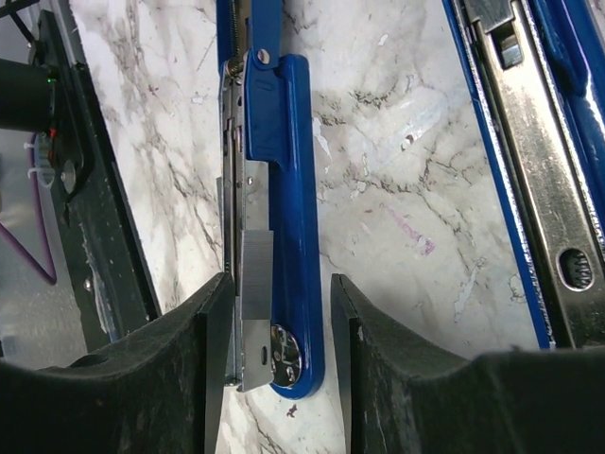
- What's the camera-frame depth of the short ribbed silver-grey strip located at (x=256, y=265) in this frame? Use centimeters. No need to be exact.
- 16 centimeters.
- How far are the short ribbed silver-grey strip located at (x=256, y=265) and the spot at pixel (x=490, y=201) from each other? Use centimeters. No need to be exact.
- 9 centimeters.
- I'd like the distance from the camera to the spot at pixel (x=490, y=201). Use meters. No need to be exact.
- 0.13 meters.
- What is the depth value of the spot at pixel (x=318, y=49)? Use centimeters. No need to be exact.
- 17 centimeters.
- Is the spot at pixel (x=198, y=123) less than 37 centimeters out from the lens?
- Yes.
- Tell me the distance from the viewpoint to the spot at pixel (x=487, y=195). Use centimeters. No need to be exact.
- 13 centimeters.
